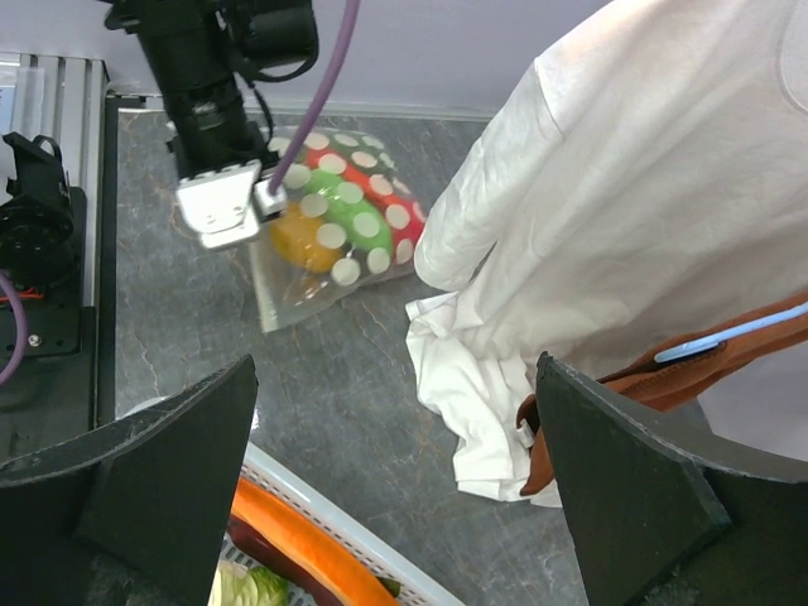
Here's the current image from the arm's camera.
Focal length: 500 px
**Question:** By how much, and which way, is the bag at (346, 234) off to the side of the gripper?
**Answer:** left: 5 cm

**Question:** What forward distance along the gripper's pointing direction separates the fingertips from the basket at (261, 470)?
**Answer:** around 7 cm

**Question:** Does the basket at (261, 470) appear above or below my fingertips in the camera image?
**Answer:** below

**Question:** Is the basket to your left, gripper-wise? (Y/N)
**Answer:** Y

